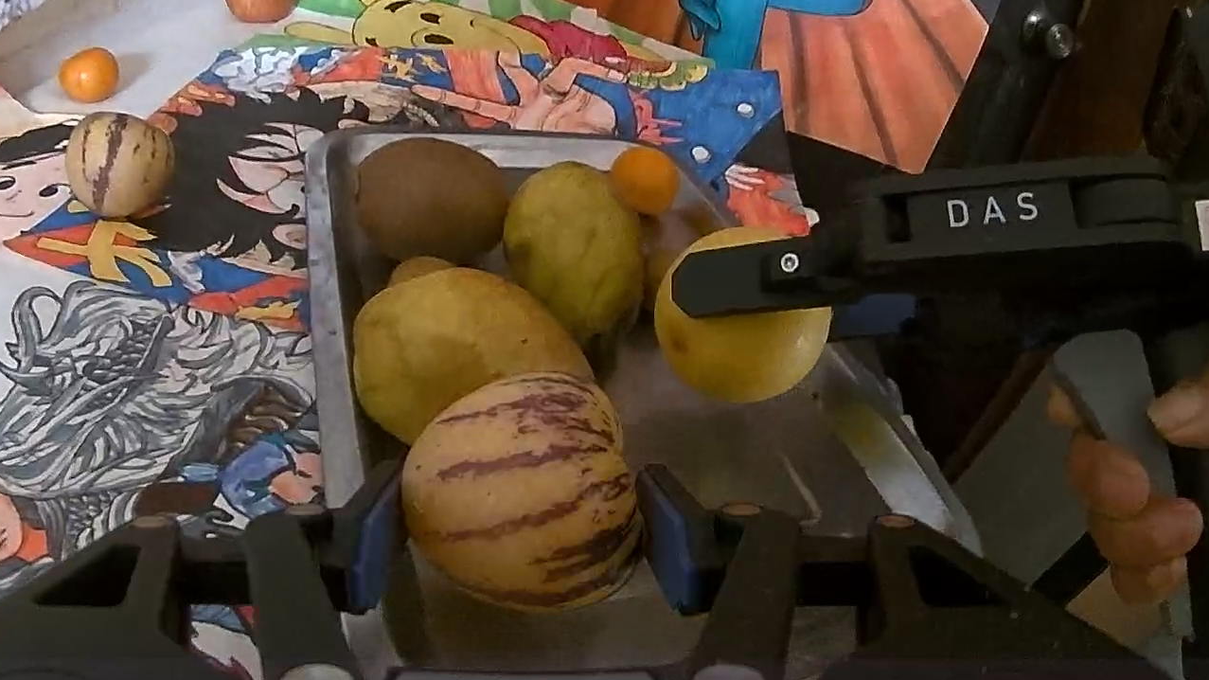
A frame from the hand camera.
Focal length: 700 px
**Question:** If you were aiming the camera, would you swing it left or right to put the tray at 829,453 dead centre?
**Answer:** right

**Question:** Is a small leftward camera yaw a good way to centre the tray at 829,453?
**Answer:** no

